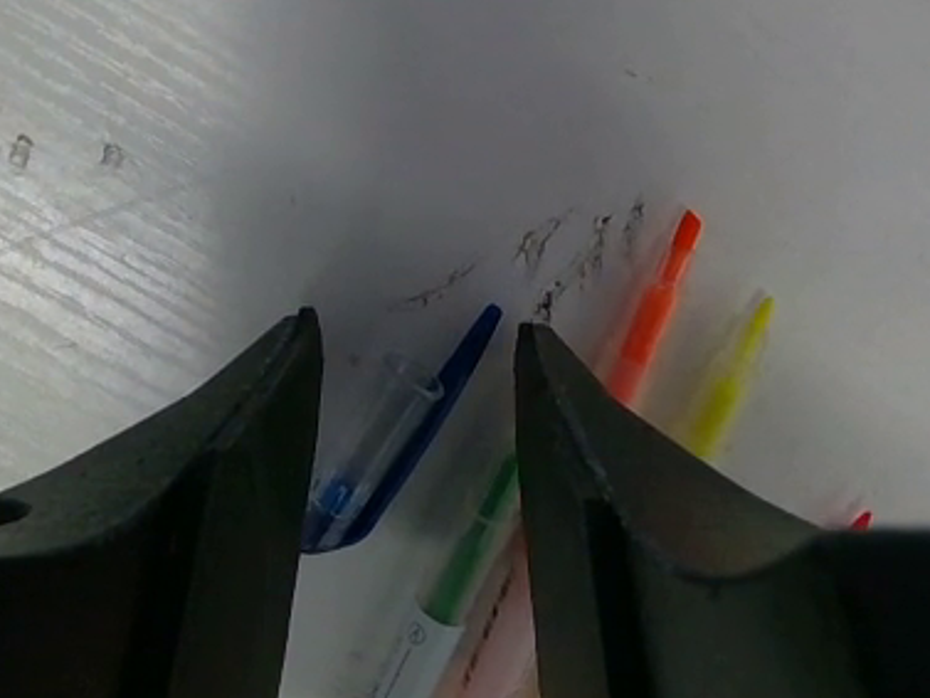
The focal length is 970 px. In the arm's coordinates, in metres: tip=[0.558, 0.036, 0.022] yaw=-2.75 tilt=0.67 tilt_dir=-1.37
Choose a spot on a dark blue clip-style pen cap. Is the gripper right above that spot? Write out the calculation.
Dark blue clip-style pen cap: at (462, 366)
Spot straight below the gripper: (414, 331)
Error right in the picture ≈ 0.007 m
Error up in the picture ≈ -0.006 m
Picture right, in the arm's axes = (cos(yaw), sin(yaw)) = (cos(-2.75), sin(-2.75)) = (-0.924, -0.382)
Picture up, in the arm's axes = (-sin(yaw), cos(yaw)) = (0.382, -0.924)
Move = error right × picture right + error up × picture up = 0.007 × (-0.924, -0.382) + (-0.006) × (0.382, -0.924) = (-0.009, 0.003) m
Goal = tip + move = (0.558, 0.036) + (-0.009, 0.003) = (0.549, 0.039) m
Distance to move = √((-0.009)² + 0.003²) = 0.009 m
Lined up (within 0.02 m)? 0.009 < 0.02, so yes
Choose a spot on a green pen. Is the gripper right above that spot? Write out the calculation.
Green pen: at (435, 627)
Spot straight below the gripper: (414, 331)
Error right in the picture ≈ 0.003 m
Error up in the picture ≈ -0.053 m
Picture right, in the arm's axes = (cos(yaw), sin(yaw)) = (cos(-2.75), sin(-2.75)) = (-0.924, -0.382)
Picture up, in the arm's axes = (-sin(yaw), cos(yaw)) = (0.382, -0.924)
Move = error right × picture right + error up × picture up = 0.003 × (-0.924, -0.382) + (-0.053) × (0.382, -0.924) = (-0.023, 0.048) m
Goal = tip + move = (0.558, 0.036) + (-0.023, 0.048) = (0.535, 0.084) m
Distance to move = √((-0.023)² + 0.048²) = 0.053 m
Lined up (within 0.02 m)? 0.053 ≥ 0.02, so no
